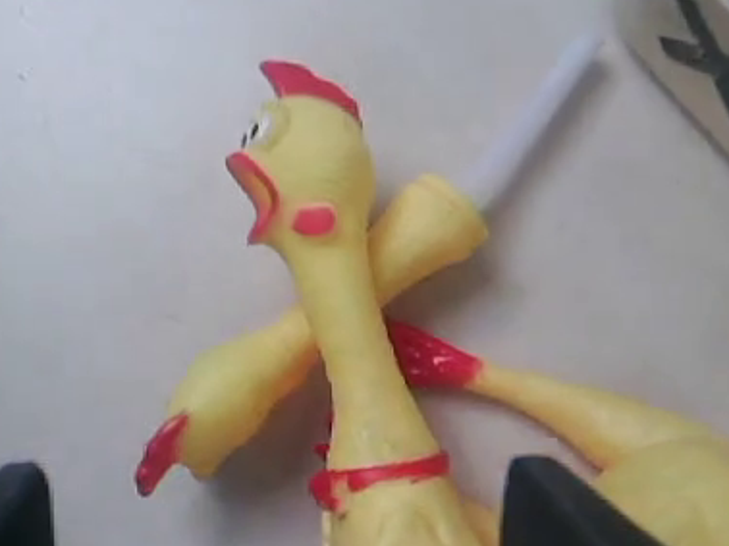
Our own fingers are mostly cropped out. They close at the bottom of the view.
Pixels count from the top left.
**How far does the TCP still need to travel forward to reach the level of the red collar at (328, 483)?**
18.5 cm

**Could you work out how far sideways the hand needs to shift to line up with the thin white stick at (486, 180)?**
right 9.2 cm

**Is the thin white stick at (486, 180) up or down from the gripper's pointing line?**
down

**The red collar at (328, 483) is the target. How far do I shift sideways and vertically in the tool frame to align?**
right 1.9 cm and down 11.1 cm

